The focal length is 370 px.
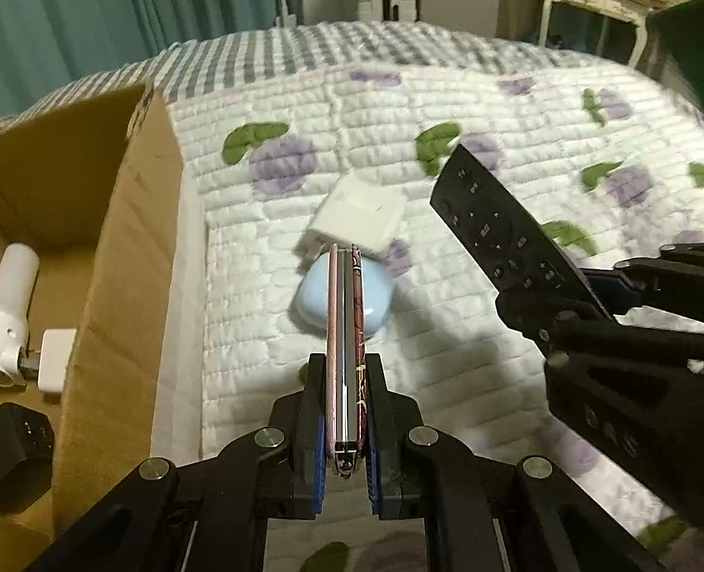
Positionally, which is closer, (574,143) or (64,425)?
(64,425)

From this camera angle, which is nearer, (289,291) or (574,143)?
(289,291)

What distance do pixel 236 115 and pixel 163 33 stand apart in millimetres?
2066

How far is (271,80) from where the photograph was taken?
26.2cm

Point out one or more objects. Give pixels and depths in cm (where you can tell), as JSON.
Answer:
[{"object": "small white adapter", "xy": [54, 359], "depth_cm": 15.9}, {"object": "cardboard box", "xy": [125, 243], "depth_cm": 10.7}, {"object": "pink phone", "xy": [344, 340], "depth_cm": 10.2}, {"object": "black adapter", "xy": [10, 455]}]

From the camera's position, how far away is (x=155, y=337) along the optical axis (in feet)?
0.393

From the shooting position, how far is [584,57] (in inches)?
15.46

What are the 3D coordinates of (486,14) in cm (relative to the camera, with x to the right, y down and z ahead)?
(65.4, -128.0, 134.8)

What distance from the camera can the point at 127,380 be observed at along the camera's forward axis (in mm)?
98

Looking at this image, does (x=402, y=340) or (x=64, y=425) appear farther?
(x=402, y=340)

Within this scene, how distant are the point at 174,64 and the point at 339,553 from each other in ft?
1.506

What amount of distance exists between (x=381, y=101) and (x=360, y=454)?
0.248m

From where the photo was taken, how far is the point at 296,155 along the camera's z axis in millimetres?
249

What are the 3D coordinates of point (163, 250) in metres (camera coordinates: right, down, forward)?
(-0.075, -0.014, 0.135)

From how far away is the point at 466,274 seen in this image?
0.726ft

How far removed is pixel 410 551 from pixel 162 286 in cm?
15.6

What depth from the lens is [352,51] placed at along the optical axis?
1.018 ft

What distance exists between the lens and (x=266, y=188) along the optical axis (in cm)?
24.6
